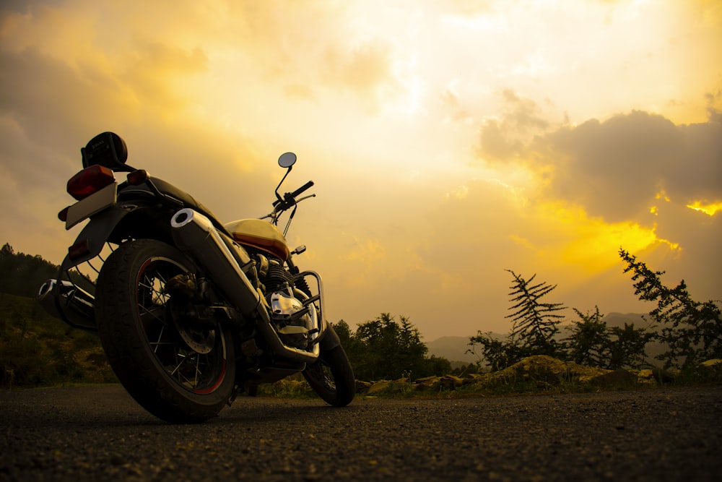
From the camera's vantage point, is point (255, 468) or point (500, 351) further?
point (500, 351)

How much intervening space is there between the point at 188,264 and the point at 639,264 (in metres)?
8.35

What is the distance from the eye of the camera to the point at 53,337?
49.7 feet

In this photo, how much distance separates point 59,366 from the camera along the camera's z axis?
12062 mm

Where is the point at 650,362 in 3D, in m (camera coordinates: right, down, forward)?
(5.19, 2.18, 7.52)

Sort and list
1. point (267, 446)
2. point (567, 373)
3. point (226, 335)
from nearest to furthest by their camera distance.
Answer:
point (267, 446)
point (226, 335)
point (567, 373)

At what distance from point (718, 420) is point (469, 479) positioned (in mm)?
1570

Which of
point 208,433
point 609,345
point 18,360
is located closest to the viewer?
point 208,433

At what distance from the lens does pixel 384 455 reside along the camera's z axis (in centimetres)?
159

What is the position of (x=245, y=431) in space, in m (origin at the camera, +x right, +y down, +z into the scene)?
(-0.64, 1.06, 2.34)

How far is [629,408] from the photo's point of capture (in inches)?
107

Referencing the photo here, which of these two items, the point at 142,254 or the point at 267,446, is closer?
the point at 267,446

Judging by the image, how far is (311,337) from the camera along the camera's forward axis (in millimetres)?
3854

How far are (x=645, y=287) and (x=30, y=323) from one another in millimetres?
19628

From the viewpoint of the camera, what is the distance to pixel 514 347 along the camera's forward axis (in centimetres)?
848

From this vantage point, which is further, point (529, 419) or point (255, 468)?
point (529, 419)

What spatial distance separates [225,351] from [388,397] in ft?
15.4

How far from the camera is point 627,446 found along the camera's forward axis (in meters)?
1.56

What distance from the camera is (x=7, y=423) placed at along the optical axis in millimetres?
2582

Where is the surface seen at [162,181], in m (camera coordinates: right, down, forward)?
(-1.36, -0.40, 2.86)

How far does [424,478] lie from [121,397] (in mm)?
7680

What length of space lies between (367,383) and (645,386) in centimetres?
491

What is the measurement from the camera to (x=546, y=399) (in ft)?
14.2
